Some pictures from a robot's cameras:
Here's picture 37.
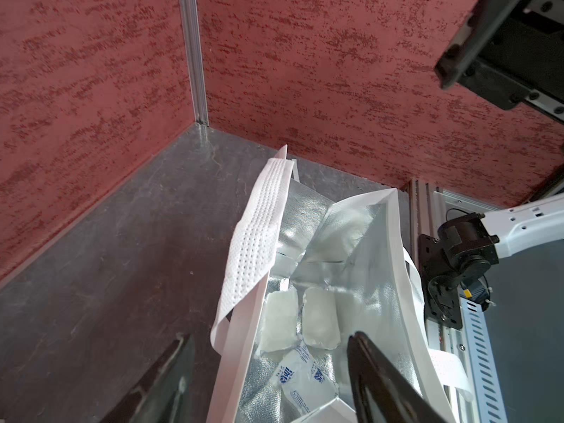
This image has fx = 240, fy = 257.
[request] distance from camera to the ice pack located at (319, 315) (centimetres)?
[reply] 40.8
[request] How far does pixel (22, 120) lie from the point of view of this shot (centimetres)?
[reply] 37.4
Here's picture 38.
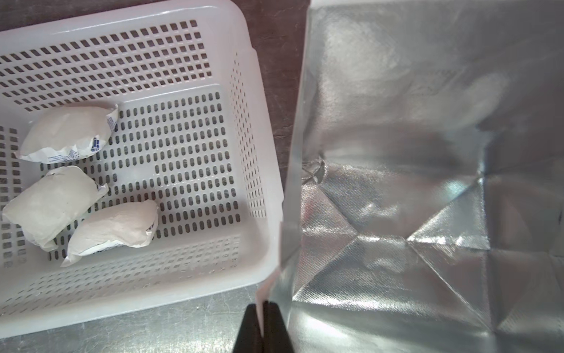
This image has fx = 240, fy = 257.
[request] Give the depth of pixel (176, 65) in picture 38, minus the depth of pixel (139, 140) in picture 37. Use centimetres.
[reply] -33.3
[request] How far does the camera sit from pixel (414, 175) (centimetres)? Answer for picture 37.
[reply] 74.1
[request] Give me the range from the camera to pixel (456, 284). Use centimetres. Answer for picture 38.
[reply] 32.6
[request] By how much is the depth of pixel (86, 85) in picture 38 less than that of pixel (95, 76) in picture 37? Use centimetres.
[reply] 18.5
